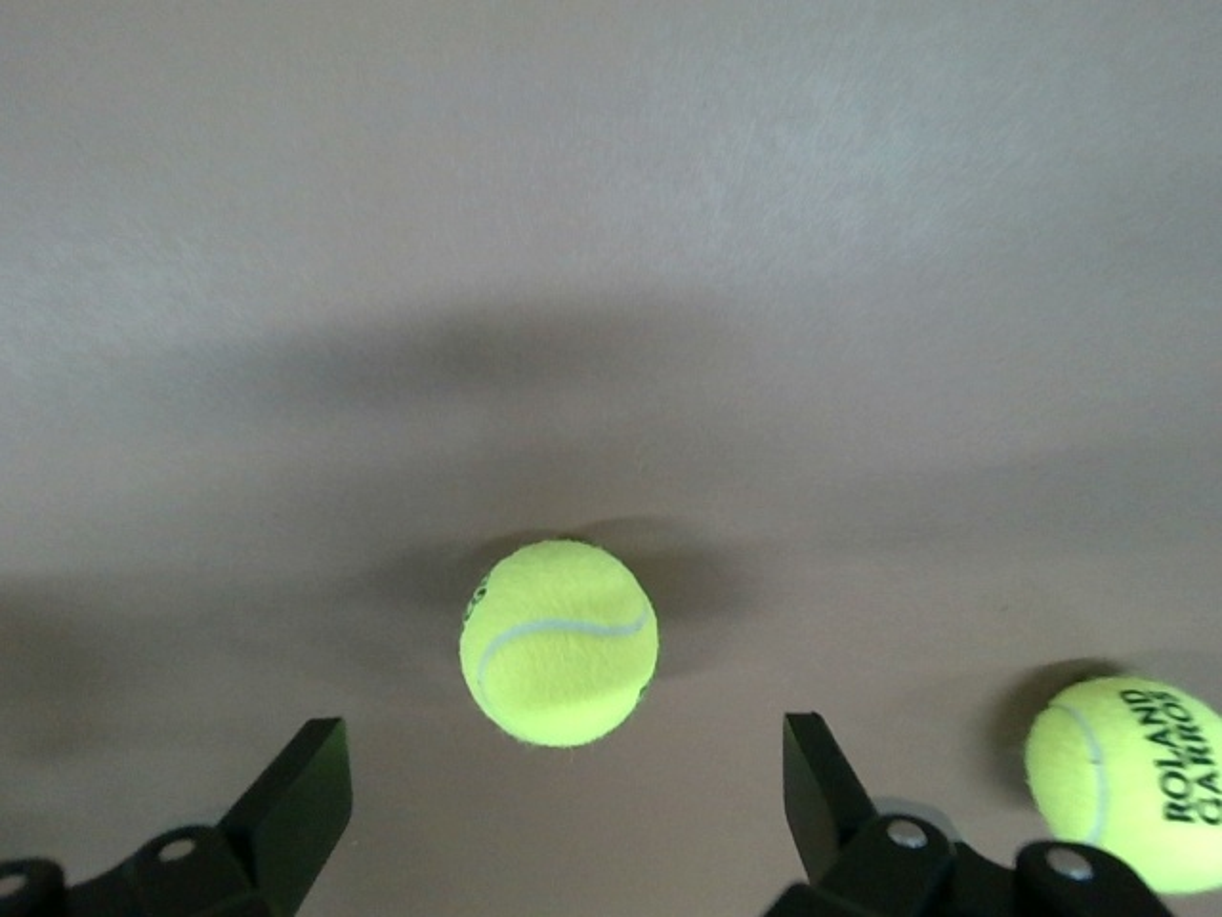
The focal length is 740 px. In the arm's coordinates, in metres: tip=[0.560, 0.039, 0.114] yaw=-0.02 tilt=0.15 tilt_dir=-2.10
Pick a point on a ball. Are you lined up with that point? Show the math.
Ball: pixel (558, 648)
Going straight down, the gripper lands at: (599, 579)
Gap right in the image ~ -0.011 m
Gap up in the image ~ -0.014 m
Image right, in the arm's axes = (cos(yaw), sin(yaw)) = (cos(-0.02), sin(-0.02)) = (1.000, -0.020)
Image up, in the arm's axes = (-sin(yaw), cos(yaw)) = (0.020, 1.000)
Move = gap right * image right + gap up * image up = -0.011 * (1.000, -0.020) + (-0.014) * (0.020, 1.000) = (-0.011, -0.014) m
Target = tip + move = (0.560, 0.039) + (-0.011, -0.014) = (0.549, 0.025) m
Length of the move = sqrt((-0.011)**2 + (-0.014)**2) = 0.018 m
Lined up (within 0.02 m)? 0.018 < 0.02, so yes
